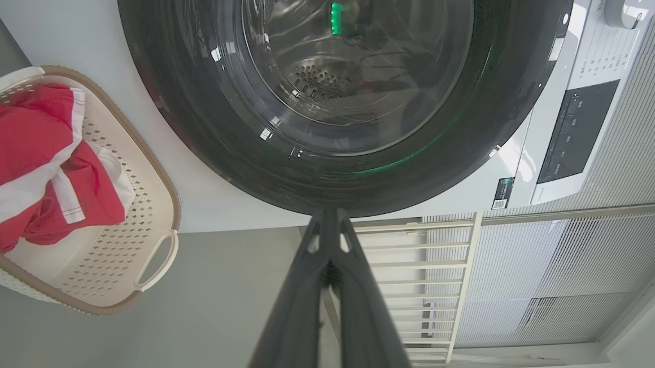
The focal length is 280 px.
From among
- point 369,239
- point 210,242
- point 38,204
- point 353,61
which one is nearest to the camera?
point 38,204

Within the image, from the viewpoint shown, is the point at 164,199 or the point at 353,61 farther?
the point at 164,199

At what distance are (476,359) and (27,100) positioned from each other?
10.805 ft

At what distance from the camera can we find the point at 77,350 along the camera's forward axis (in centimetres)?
43.3

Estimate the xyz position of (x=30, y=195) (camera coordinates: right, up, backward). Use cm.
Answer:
(-31.0, -1.1, -27.5)

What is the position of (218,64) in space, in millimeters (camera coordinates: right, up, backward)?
(-144, 158, -367)

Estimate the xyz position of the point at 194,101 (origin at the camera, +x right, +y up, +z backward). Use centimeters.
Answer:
(-17.7, 11.0, -36.9)

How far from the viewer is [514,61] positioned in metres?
0.309

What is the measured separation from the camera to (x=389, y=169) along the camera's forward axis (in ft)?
1.371

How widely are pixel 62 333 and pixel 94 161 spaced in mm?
285

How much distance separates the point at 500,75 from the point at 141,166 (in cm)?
55.2

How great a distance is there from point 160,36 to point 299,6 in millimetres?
178

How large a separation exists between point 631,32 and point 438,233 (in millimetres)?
1595

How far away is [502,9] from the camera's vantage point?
0.293m

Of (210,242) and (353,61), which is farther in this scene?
(210,242)

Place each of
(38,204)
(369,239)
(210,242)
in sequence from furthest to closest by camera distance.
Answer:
(369,239) → (210,242) → (38,204)

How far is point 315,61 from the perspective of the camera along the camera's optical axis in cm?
40.2

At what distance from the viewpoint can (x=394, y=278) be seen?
205.3 cm

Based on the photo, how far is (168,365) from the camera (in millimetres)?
620

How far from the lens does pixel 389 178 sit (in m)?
0.423

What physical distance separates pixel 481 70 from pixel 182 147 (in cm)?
45.4

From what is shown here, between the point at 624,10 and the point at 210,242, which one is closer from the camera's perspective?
the point at 624,10

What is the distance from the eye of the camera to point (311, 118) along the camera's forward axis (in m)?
0.436
